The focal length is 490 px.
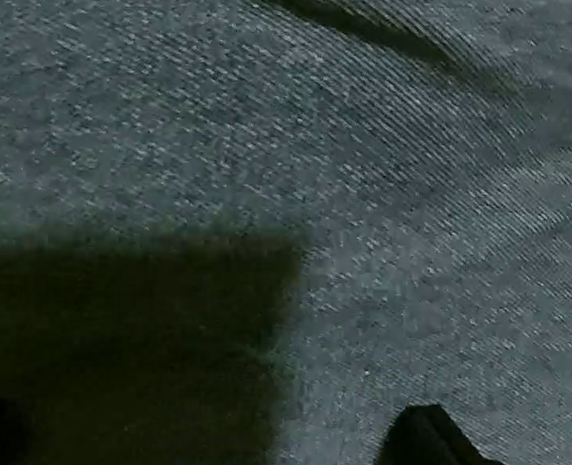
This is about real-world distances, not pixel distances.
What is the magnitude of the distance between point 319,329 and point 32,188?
6.3 centimetres

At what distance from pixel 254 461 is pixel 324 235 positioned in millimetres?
52

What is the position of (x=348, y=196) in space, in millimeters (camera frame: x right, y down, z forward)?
(12, -7, 95)

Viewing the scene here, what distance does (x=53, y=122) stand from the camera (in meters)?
0.076

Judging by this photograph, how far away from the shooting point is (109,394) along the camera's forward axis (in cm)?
9.2

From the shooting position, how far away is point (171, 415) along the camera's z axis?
0.096 metres

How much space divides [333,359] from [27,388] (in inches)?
2.59

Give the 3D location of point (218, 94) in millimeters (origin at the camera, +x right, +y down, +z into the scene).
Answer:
(-11, -24, 82)

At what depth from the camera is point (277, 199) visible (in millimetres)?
91

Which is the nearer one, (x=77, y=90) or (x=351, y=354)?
(x=77, y=90)

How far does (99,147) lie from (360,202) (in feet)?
0.164

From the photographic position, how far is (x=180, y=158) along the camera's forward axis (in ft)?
0.275

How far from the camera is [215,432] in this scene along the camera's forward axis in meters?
0.098

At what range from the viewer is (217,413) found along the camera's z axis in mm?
98

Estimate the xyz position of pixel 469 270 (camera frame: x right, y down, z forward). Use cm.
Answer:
(4.3, 0.8, 10.8)

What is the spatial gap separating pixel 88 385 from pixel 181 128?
0.055m

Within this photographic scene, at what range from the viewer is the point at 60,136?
0.077 meters

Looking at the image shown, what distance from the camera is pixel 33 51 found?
0.072 meters
